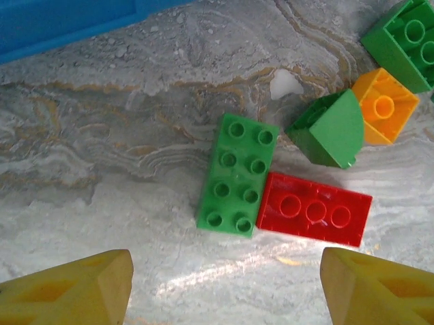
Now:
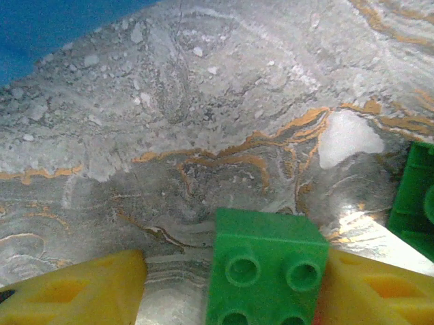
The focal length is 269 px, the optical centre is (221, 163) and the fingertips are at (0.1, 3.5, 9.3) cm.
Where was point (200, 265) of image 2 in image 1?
[202, 152]
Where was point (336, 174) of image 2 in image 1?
[279, 104]
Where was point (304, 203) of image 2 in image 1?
[262, 118]
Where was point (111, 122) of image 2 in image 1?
[161, 62]
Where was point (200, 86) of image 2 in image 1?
[210, 48]
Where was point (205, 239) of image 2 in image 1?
[207, 135]
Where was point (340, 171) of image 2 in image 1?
[281, 102]
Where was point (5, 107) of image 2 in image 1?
[102, 48]
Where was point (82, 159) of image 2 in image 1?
[141, 81]
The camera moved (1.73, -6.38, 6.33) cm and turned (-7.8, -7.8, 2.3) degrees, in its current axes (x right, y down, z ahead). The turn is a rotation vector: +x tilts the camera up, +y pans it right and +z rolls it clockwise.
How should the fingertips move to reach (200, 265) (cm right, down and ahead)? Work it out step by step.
Same point in image 1: (202, 152)
Lens distortion: small
Corrected for the turn = (202, 152) rotated by (7.8, 7.8, -2.3) degrees = (238, 115)
Shift in y = 115 − 265 = -150 px
Pixels from centre = 115 − 163 = -48 px
Depth = (focal length × move down − pixels from centre × move ahead) / shift = (269 × (-6.38) − (-48) × 6.33) / (-150) = (-1716.22 − (-303.84)) / (-150) = -1412.38 / (-150) = 9.4 cm
Right of the camera = (x − centre x) × depth / focal length = (200 − 221) × 9.4 / 269 = -0.7 cm
Down from the camera = (y − centre y) × depth / focal length = (265 − 163) × 9.4 / 269 = 3.6 cm
From the fingertips = (right, down, depth) − fingertips = (-0.7, 3.6, 9.4) − (0.1, 3.5, 9.3) = (-0.8, 0.1, 0.1) cm
Between the fingers? yes
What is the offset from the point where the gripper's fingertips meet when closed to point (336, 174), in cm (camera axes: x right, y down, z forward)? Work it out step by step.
Same point in image 1: (279, 104)
Lens distortion: small
Corrected for the turn = (279, 104) rotated by (7.8, 7.8, -2.3) degrees = (319, 58)
Shift in y = 58 − 174 = -116 px
Pixels from centre = 58 − 163 = -105 px
Depth = (focal length × move down − pixels from centre × move ahead) / shift = (269 × (-6.38) − (-105) × 6.33) / (-116) = (-1716.22 − (-664.65)) / (-116) = -1051.57 / (-116) = 9.1 cm
Right of the camera = (x − centre x) × depth / focal length = (336 − 221) × 9.1 / 269 = 3.9 cm
Down from the camera = (y − centre y) × depth / focal length = (174 − 163) × 9.1 / 269 = 0.4 cm
From the fingertips = (right, down, depth) − fingertips = (3.9, 0.4, 9.1) − (0.1, 3.5, 9.3) = (3.8, -3.1, -0.2) cm
Between the fingers? no
